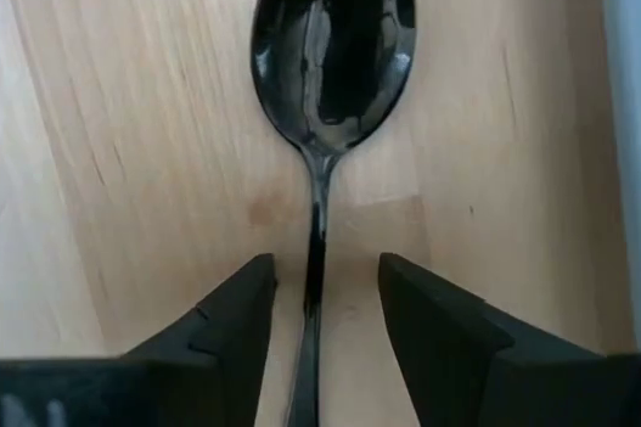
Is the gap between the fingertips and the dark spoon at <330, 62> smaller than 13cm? yes
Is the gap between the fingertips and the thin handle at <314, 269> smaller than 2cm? yes
